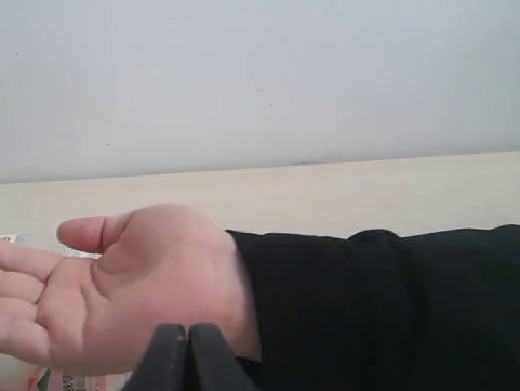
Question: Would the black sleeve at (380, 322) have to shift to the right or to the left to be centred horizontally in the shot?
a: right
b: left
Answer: b: left

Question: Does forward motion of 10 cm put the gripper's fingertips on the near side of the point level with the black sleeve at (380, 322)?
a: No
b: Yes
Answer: a: No

